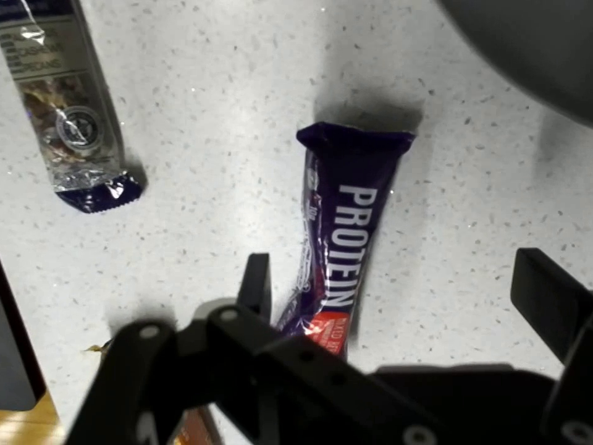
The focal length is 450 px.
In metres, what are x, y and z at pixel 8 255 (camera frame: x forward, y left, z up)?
(0.262, 0.165, -0.019)

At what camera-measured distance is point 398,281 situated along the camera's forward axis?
22.9 cm

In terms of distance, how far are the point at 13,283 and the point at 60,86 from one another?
136 millimetres

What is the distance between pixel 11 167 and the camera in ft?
0.780

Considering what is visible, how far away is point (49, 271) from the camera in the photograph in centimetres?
26.3

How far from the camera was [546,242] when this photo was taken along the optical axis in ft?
0.682

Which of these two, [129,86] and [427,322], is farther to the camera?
[427,322]

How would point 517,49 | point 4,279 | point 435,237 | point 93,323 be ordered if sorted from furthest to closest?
point 4,279
point 93,323
point 435,237
point 517,49

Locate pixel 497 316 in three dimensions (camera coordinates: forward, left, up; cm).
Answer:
(22.8, -10.2, -4.8)

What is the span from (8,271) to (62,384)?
85 millimetres

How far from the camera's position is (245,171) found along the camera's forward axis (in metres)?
0.218

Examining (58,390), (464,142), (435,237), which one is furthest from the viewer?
(58,390)

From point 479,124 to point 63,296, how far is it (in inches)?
9.62

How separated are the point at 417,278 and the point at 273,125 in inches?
4.09

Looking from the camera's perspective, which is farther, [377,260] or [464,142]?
[377,260]

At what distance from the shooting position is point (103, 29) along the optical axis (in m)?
0.201

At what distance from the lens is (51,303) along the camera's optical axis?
0.272 meters

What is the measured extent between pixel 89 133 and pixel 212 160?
55mm

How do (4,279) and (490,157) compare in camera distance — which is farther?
(4,279)

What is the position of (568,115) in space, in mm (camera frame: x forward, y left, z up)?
(167, -103, 40)

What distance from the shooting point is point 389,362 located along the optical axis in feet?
0.823

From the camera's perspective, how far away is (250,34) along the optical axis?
192 mm

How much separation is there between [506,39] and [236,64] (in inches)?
4.31
